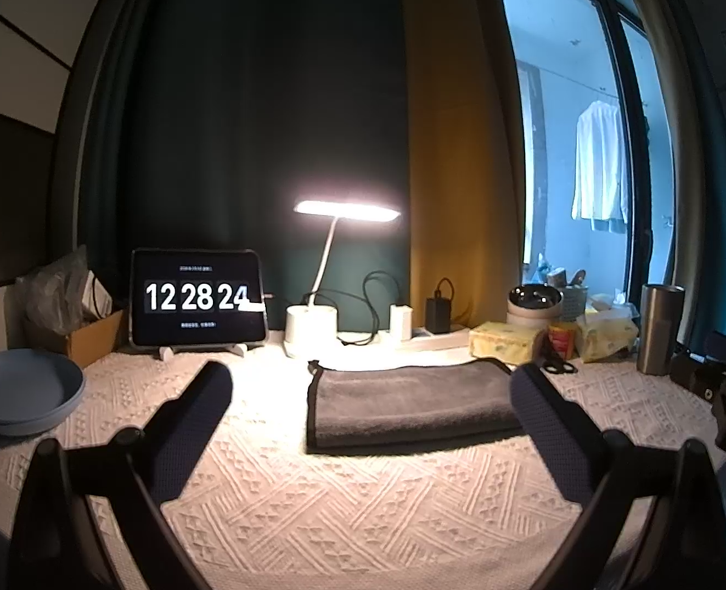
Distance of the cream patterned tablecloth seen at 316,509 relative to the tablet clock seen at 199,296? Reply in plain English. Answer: A string stretched from the tablet clock seen at 199,296 to the cream patterned tablecloth seen at 316,509 would measure 0.435 metres.
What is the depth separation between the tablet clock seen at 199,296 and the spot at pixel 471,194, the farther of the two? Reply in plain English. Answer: The spot at pixel 471,194 sits deeper in the scene than the tablet clock seen at 199,296, by 0.095 metres.
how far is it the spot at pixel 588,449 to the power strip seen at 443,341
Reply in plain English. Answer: The actual distance between the spot at pixel 588,449 and the power strip seen at 443,341 is close to 0.578 metres.
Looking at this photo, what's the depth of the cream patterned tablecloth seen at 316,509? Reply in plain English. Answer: The cream patterned tablecloth seen at 316,509 has a depth from the camera of 0.226 metres.
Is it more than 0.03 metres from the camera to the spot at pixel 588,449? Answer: yes
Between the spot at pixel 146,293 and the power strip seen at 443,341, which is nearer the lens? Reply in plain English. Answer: Out of the power strip seen at 443,341 and the spot at pixel 146,293, closest to the camera is the spot at pixel 146,293.
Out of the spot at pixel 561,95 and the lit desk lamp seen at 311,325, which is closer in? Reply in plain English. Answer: Weighing the spot at pixel 561,95 against the lit desk lamp seen at 311,325 for camera distance, the nearer is the lit desk lamp seen at 311,325.
